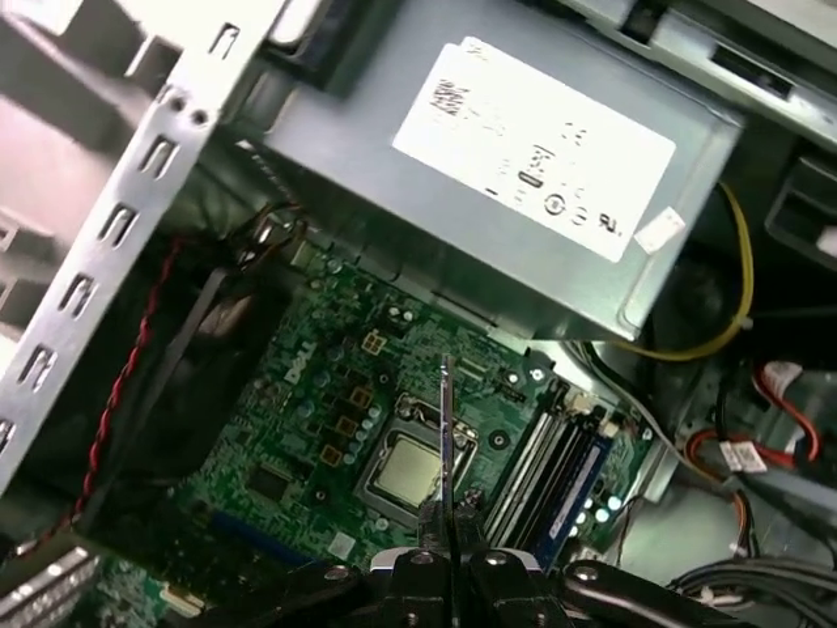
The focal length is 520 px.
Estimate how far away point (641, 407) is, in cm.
29.4
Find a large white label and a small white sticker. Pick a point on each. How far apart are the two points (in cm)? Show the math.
Large white label: at (492, 123), depth: about 16.0 cm
Small white sticker: at (667, 225), depth: about 16.0 cm
Difference in the image plane: about 6.3 cm
Depth difference = 16.0 - 16.0 = 0.0 cm
Straight-line distance = sqrt(difference in the image plane^2 + depth difference^2) = sqrt(6.3^2 + 0.0^2) = 6.3 cm
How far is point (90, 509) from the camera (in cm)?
15.2
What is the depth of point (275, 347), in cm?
29.8
